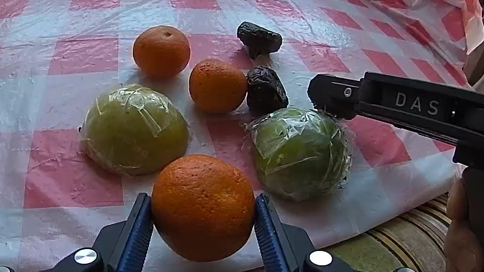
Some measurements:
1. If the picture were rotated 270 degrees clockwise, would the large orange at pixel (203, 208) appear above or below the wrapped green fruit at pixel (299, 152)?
below
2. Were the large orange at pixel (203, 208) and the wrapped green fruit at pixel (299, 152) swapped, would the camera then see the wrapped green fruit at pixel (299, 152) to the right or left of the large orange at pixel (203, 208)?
left
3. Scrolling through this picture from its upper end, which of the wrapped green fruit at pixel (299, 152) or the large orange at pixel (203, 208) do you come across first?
the wrapped green fruit
